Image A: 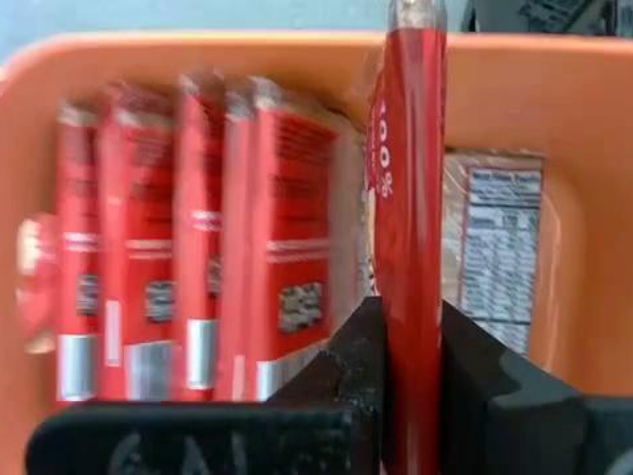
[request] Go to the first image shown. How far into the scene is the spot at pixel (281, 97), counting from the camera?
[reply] 14.5 centimeters
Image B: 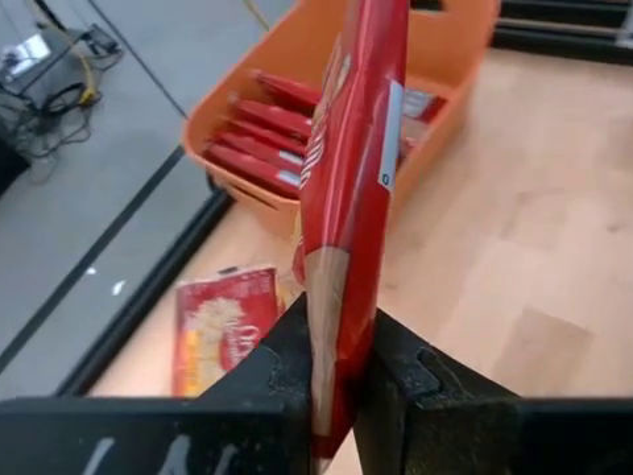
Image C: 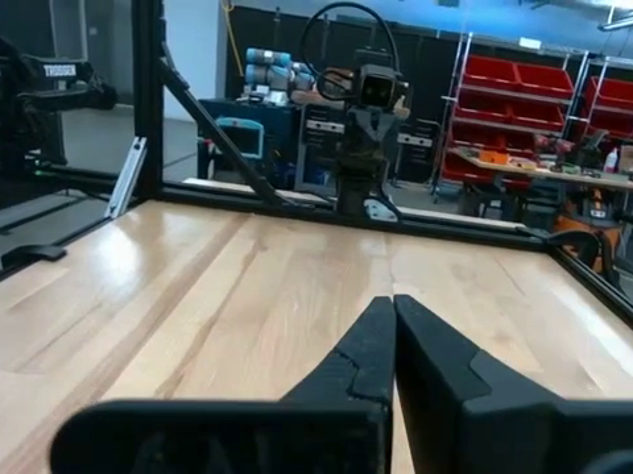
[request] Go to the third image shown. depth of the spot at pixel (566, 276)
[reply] 63.8 centimeters
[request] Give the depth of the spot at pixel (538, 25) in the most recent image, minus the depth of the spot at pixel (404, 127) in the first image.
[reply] 411.5 centimeters
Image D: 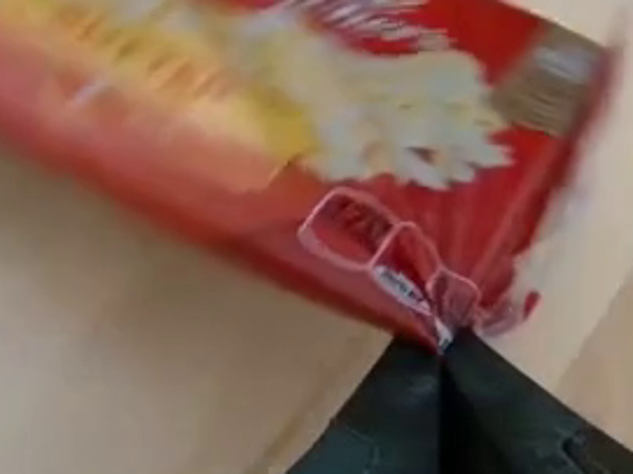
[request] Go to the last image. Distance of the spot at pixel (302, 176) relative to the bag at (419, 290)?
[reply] 2.3 centimeters
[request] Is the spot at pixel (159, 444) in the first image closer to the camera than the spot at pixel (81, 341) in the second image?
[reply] yes
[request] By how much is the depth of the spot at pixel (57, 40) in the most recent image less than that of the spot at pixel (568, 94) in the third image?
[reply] 355.0 centimeters
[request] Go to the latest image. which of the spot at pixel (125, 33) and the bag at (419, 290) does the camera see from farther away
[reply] the spot at pixel (125, 33)
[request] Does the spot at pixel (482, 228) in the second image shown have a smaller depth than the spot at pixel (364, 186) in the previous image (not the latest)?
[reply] yes
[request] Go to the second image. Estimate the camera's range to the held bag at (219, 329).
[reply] 37.6 centimeters
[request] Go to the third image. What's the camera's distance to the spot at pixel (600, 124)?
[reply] 374.2 centimeters
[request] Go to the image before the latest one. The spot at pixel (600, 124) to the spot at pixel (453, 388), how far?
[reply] 463.6 centimeters
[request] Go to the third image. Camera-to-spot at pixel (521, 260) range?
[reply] 68.7 centimeters
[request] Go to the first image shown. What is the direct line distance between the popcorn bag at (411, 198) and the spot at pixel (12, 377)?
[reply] 18.6 centimeters
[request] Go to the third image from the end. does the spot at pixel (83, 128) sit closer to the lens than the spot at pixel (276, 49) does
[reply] no
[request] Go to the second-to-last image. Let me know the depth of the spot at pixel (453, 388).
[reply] 6.0 centimeters
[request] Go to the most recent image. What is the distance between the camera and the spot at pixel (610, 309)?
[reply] 19.4 centimeters
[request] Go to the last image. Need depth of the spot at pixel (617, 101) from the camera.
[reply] 21.6 centimeters
